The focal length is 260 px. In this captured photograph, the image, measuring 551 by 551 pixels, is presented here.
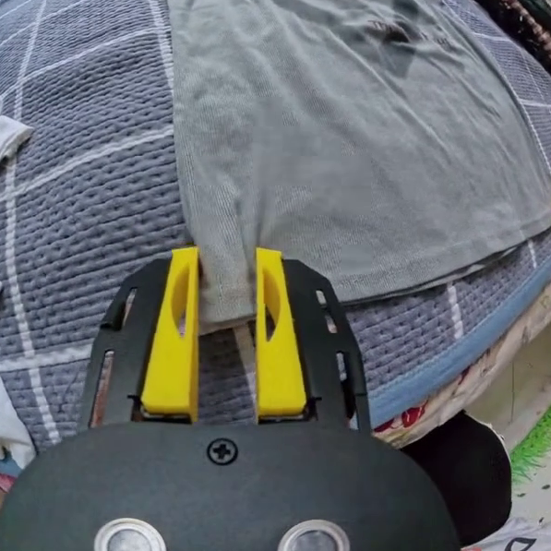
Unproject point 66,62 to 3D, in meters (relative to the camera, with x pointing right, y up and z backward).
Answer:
(-0.268, 0.288, -0.193)

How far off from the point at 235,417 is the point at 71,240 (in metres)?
0.221

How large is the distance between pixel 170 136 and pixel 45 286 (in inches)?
7.68

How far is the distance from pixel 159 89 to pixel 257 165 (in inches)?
5.79

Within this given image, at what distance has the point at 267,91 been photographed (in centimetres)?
23.9

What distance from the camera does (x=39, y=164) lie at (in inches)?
7.37

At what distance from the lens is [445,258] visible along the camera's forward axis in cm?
25.9

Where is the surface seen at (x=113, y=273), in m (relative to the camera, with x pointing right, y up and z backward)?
(-0.142, 0.000, -0.198)

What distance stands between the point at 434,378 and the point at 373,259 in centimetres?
13.9

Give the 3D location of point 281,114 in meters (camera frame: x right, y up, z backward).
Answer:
(0.011, 0.166, -0.239)

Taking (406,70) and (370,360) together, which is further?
(406,70)

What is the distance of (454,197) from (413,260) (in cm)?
11.0

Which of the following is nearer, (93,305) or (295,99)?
(93,305)

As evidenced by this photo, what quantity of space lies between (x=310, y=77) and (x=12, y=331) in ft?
1.435

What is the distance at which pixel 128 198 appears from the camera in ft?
0.664

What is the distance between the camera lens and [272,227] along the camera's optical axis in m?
0.228

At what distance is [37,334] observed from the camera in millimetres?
181

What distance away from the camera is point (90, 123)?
20.0cm

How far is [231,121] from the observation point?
22.9cm

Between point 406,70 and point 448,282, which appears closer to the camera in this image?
point 448,282

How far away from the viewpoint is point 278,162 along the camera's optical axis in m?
0.236
